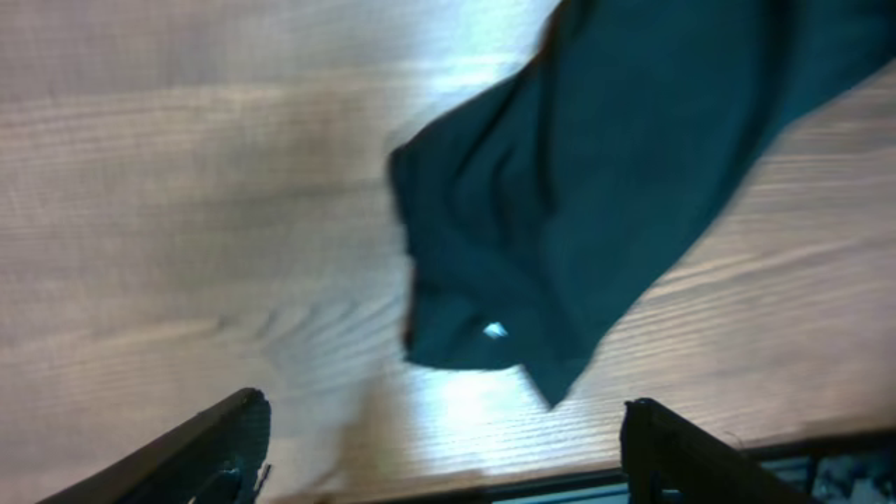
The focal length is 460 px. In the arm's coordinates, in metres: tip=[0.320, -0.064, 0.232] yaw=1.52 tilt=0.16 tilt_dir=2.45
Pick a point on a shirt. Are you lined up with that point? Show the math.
Shirt: at (602, 182)
Spot straight below the gripper: (417, 193)
Error right in the picture ≈ 0.130 m
Error up in the picture ≈ 0.009 m
Picture right, in the arm's axes = (cos(yaw), sin(yaw)) = (cos(1.52), sin(1.52)) = (0.051, 0.999)
Picture up, in the arm's axes = (-sin(yaw), cos(yaw)) = (-0.999, 0.051)
Move = error right * picture right + error up * picture up = 0.130 * (0.051, 0.999) + 0.009 * (-0.999, 0.051) = (-0.002, 0.130) m
Goal = tip + move = (0.320, -0.064) + (-0.002, 0.130) = (0.318, 0.066) m
Length of the move = sqrt((-0.002)^2 + 0.130^2) = 0.130 m
Lined up (within 0.02 m)? 0.130 >= 0.02, so no
